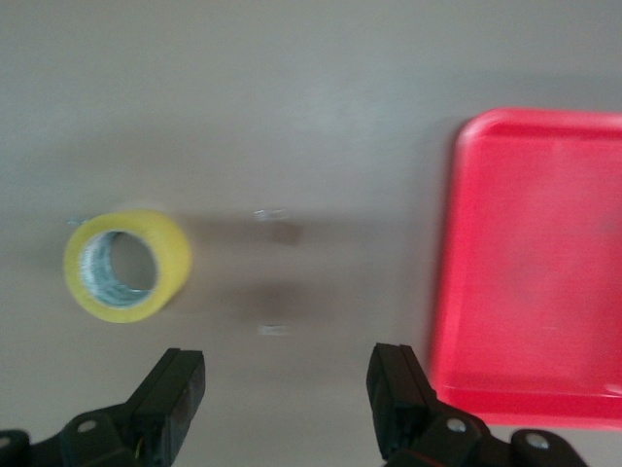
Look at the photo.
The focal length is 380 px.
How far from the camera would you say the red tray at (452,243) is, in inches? 14.9 inches
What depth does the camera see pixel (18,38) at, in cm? 36.7 centimeters
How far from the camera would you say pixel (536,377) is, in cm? 42.5 centimeters
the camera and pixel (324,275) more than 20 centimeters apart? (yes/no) yes
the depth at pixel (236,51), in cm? 36.7 centimeters
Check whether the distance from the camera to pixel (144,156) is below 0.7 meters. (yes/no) yes
